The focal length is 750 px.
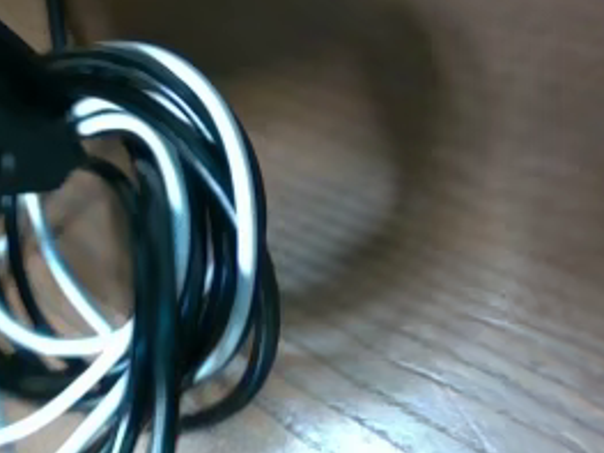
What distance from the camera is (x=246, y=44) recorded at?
7.49 inches

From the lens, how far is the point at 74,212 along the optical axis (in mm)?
209

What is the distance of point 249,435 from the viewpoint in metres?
0.185

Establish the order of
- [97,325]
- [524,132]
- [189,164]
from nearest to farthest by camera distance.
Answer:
[189,164] → [524,132] → [97,325]

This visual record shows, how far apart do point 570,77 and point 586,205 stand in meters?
0.025

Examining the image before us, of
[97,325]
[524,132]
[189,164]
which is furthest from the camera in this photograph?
[97,325]

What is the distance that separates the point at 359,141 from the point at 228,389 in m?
0.067

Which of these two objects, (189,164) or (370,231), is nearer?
(189,164)

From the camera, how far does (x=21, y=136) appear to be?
143 mm

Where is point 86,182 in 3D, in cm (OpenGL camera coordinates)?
(-6.1, 1.3, -20.7)

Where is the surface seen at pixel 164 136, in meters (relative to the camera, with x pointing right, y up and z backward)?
(-0.027, 0.017, -0.144)

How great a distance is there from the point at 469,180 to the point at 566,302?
31 mm

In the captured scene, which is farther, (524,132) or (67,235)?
(67,235)

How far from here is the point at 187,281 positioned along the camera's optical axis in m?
0.141

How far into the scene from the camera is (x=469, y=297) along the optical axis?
16.8cm

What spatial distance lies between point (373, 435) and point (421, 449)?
0.035 ft

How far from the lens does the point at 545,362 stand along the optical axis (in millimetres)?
162

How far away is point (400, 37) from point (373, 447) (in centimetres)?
9.1

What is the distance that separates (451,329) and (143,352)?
6.8cm

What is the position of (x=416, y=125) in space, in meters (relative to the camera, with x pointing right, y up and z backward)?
(0.023, 0.021, -0.174)

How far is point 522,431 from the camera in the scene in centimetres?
16.2

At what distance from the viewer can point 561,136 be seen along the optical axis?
16.3 centimetres
